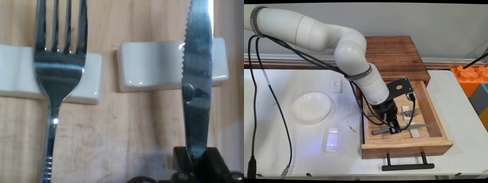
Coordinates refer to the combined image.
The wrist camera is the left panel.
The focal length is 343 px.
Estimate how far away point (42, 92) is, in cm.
21.9
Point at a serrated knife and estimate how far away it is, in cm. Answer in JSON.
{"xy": [197, 71], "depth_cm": 17.3}
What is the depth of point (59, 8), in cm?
23.1
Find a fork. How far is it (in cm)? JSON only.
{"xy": [57, 71], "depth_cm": 21.6}
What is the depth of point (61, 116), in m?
0.232
